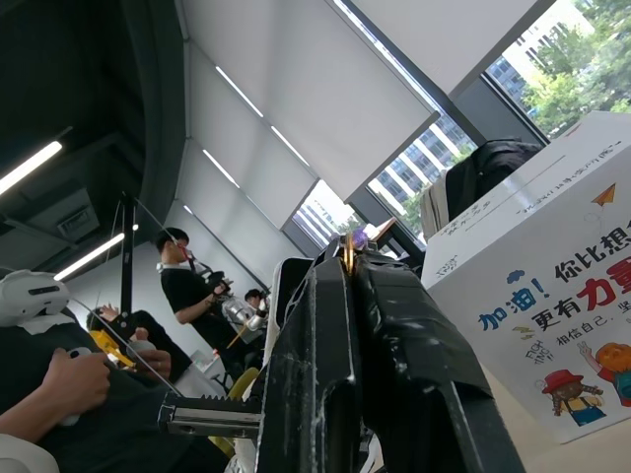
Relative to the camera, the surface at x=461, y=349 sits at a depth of 2.4in.
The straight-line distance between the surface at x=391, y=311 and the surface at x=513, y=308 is 8.5in.
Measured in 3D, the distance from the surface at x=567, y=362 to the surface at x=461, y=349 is 9.1in.
